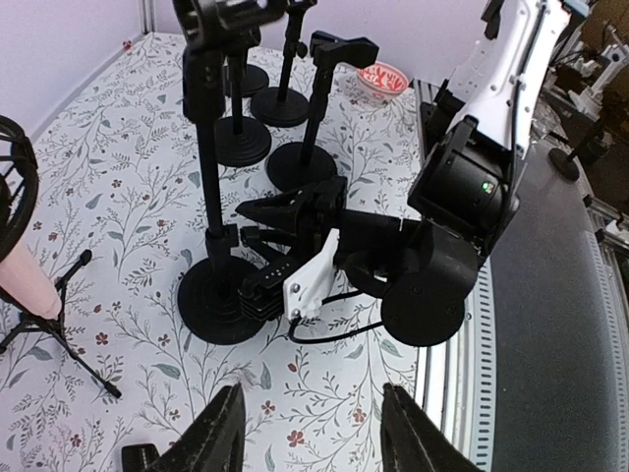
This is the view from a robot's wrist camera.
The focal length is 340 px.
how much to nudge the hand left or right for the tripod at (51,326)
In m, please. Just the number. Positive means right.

-0.273

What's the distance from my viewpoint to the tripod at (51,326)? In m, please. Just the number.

0.269

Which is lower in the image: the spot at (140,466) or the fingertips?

the spot at (140,466)

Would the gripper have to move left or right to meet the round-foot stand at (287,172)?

left

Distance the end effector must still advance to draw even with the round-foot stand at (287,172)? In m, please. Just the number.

0.427

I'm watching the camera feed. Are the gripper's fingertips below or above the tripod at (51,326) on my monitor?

below

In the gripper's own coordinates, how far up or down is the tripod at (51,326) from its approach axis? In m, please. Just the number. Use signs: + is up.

-0.119

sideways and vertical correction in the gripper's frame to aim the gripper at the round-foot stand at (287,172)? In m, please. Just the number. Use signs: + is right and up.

-0.038, -0.047

